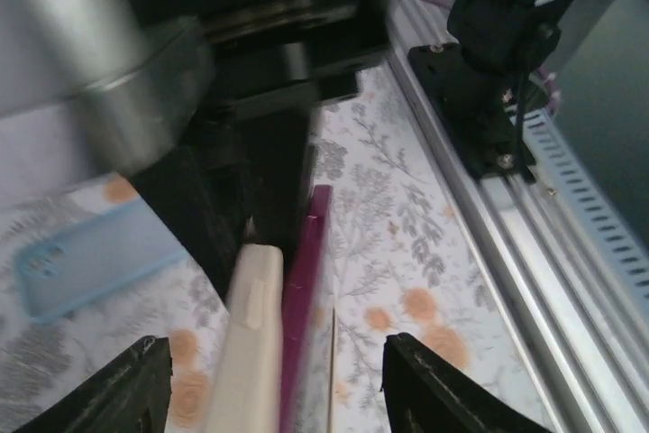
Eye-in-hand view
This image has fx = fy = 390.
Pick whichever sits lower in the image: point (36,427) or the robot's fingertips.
Point (36,427) is lower in the image.
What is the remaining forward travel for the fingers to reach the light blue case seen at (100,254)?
The light blue case: 235 mm.
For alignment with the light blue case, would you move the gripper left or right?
Left.
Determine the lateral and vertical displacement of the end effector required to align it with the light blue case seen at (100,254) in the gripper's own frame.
Move the gripper 159 mm to the left and 112 mm down.
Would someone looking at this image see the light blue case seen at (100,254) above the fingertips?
Yes.
